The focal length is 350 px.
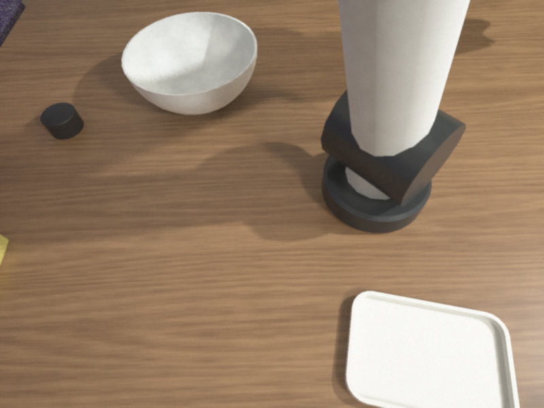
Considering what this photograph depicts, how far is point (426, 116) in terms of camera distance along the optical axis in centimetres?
26.9

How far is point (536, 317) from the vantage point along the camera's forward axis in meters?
0.349

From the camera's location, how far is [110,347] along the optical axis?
0.349 m

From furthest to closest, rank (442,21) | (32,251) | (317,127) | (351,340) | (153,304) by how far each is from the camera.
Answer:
(317,127)
(32,251)
(153,304)
(351,340)
(442,21)

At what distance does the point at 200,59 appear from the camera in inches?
22.20

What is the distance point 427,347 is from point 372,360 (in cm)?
5.4

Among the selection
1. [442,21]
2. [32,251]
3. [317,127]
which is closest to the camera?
[442,21]

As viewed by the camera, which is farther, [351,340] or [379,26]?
[351,340]

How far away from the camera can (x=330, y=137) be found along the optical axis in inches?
13.89

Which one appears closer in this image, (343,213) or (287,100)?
(343,213)

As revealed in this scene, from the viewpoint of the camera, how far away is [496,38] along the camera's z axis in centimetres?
58.8

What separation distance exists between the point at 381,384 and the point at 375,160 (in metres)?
0.204

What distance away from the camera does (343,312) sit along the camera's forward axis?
35.8 centimetres

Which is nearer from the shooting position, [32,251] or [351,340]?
[351,340]

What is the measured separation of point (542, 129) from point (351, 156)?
0.323 m

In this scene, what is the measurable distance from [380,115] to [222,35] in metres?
0.379

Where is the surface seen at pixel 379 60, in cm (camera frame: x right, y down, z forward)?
(6.3, -8.4, 20.7)

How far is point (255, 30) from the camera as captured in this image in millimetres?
626

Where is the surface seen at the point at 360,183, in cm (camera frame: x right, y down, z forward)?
(9.5, -2.2, 37.9)

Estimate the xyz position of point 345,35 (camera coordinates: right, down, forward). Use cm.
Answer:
(4.5, -10.3, 21.6)

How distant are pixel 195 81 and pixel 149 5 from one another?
0.263 metres

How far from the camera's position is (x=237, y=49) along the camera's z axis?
0.540 meters

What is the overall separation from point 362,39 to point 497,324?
300 mm
